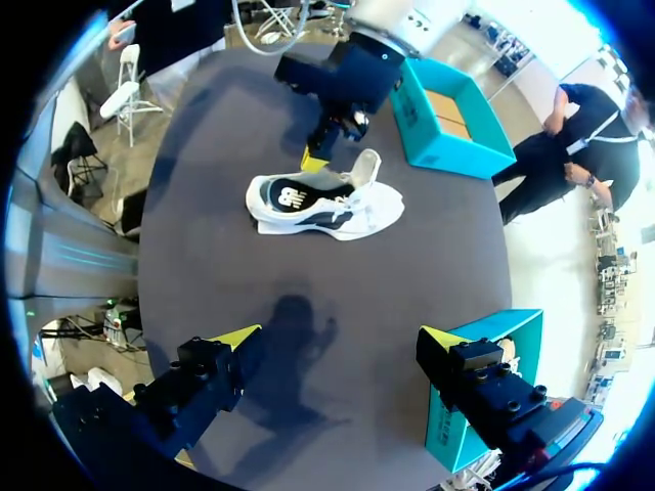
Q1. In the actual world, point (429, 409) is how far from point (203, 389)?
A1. 56.5 centimeters

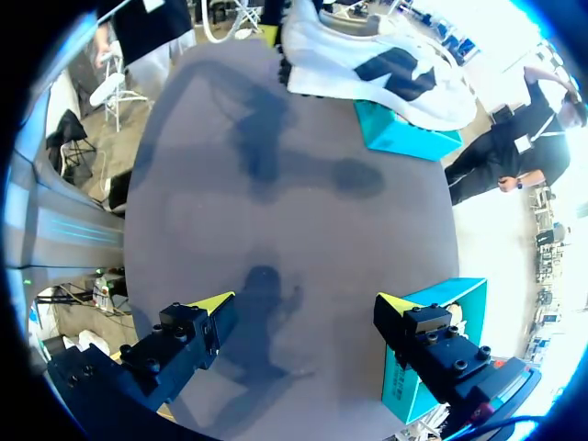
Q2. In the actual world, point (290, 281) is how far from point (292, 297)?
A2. 3.4 centimeters

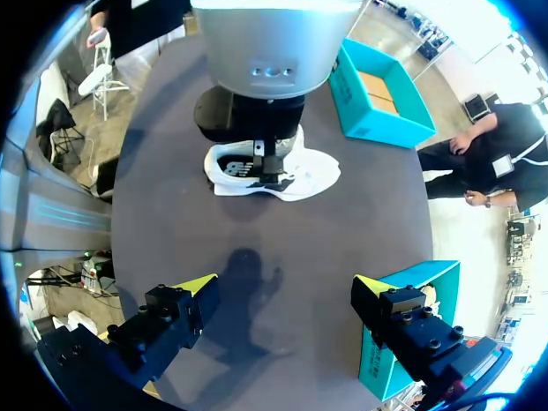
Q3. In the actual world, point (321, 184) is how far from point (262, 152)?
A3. 21.3 centimeters

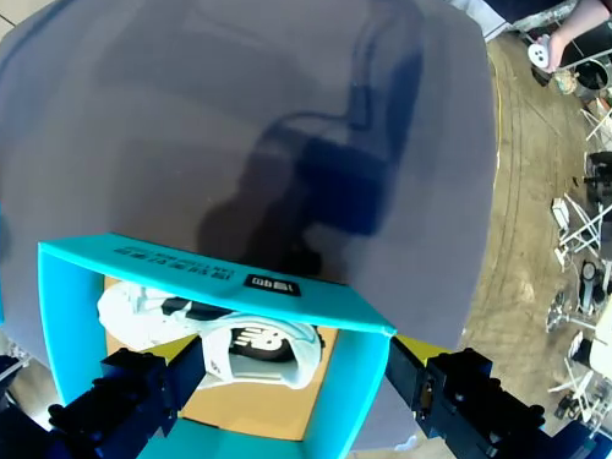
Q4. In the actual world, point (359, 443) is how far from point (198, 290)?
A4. 43.6 centimeters

